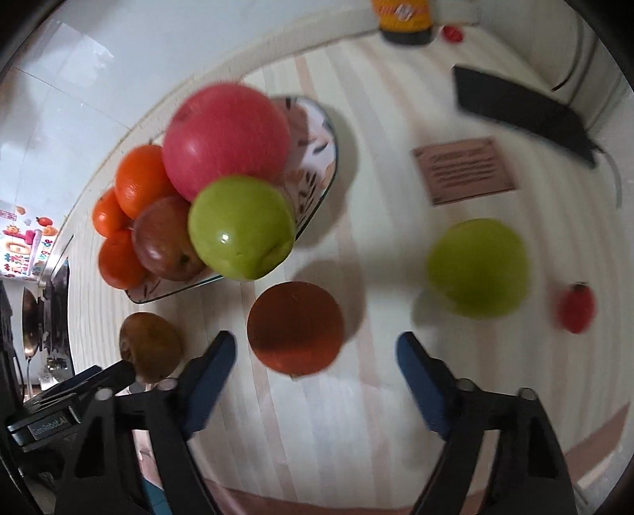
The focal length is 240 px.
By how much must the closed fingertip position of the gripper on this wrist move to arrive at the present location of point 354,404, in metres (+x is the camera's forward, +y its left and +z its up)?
(0.015, -0.023, -0.052)

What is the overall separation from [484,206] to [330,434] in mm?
188

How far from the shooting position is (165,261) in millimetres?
150

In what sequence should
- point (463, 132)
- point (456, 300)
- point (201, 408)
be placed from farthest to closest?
point (463, 132) > point (456, 300) > point (201, 408)

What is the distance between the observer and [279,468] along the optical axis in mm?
152

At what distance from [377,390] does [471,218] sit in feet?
0.418

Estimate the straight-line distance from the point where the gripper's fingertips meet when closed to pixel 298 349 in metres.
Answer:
0.017

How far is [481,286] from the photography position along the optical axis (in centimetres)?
9.6

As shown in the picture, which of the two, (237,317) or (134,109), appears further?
(134,109)

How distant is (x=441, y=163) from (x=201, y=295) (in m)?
0.219

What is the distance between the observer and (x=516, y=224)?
125 mm

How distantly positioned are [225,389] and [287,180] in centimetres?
17.5

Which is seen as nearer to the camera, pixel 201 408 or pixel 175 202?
pixel 201 408

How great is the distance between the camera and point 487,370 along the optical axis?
119mm

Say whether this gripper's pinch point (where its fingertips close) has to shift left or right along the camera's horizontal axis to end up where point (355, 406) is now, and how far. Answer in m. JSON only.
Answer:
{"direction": "right", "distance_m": 0.024}

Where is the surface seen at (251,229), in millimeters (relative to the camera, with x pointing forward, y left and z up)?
(106, 29, 17)

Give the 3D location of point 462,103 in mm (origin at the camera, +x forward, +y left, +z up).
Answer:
(139, -116, 132)

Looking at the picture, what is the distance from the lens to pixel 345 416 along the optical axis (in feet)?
0.474

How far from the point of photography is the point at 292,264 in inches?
6.83

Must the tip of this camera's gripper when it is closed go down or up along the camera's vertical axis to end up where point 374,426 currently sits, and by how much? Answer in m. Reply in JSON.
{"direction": "down", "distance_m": 0.067}

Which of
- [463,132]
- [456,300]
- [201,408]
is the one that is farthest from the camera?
[463,132]

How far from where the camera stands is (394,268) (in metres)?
0.150

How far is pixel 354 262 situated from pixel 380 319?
40 mm

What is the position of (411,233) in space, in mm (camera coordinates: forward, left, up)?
(150, -60, 23)

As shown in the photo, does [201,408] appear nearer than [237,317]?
Yes

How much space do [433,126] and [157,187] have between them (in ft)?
0.759

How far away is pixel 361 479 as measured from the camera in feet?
0.427
